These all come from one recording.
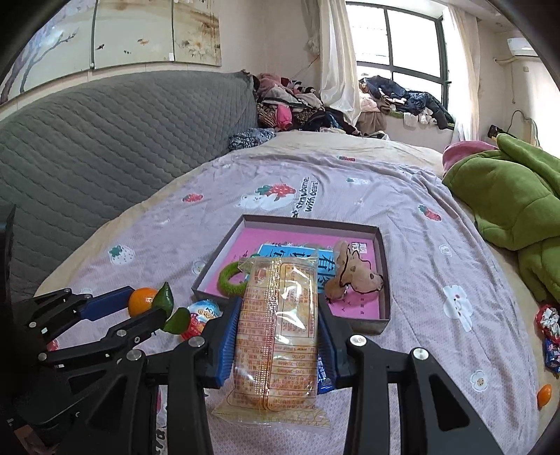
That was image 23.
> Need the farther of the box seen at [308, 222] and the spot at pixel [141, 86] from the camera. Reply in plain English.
As for the box seen at [308, 222] and the spot at pixel [141, 86], the farther away is the spot at pixel [141, 86].
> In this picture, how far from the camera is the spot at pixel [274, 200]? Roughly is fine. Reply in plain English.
From where the picture was taken, the spot at pixel [274, 200] is about 23 inches away.
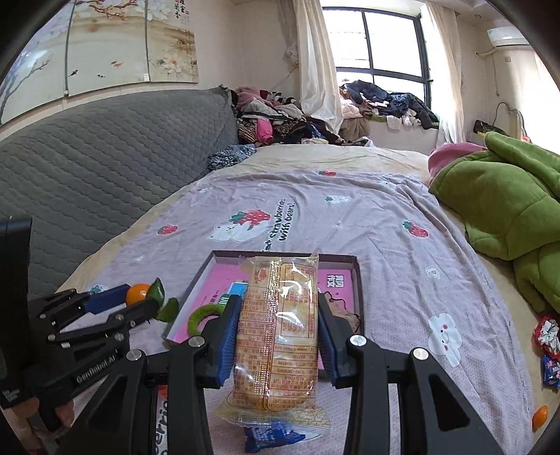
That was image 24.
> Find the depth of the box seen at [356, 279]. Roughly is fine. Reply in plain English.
The box seen at [356, 279] lies at roughly 14 inches from the camera.
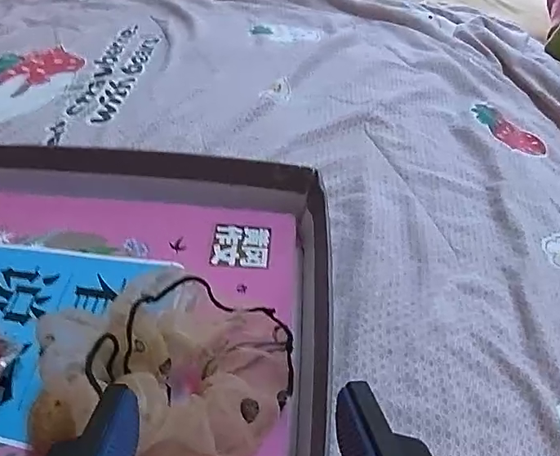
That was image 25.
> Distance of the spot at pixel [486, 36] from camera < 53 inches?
yes
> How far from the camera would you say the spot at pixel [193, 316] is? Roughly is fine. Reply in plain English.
The image puts the spot at pixel [193, 316] at a depth of 8 inches.
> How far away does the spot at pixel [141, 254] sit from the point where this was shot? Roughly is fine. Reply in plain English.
The camera's distance to the spot at pixel [141, 254] comes out to 10 inches.
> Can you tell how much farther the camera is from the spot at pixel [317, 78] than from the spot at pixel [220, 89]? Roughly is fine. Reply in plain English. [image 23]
Taking the spot at pixel [220, 89] as the reference, the spot at pixel [317, 78] is farther away by 32 inches.
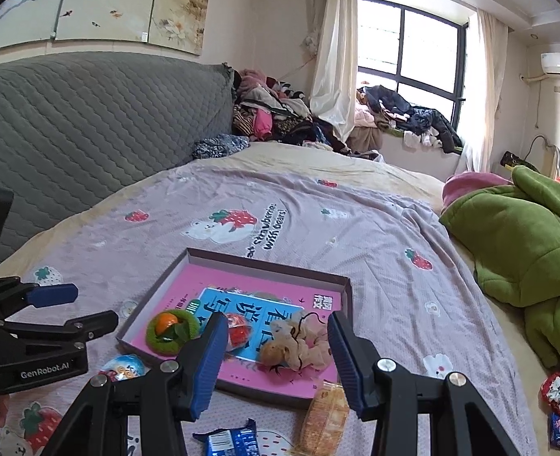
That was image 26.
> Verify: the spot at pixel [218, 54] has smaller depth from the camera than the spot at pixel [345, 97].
yes
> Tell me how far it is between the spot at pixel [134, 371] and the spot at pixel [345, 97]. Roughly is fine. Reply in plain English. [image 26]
The Euclidean distance from the spot at pixel [134, 371] to the spot at pixel [345, 97] measures 99 inches.
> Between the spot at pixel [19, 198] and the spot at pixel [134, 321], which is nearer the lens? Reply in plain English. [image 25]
Comparing how far the spot at pixel [134, 321] and the spot at pixel [19, 198] are from the camera, the nearer is the spot at pixel [134, 321].
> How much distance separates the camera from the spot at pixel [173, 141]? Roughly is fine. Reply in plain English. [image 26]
From the look of it, the spot at pixel [173, 141] is 43 inches from the camera.
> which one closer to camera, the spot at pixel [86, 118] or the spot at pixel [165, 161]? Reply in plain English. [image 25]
Between the spot at pixel [86, 118] and the spot at pixel [165, 161], the one closer to the camera is the spot at pixel [165, 161].
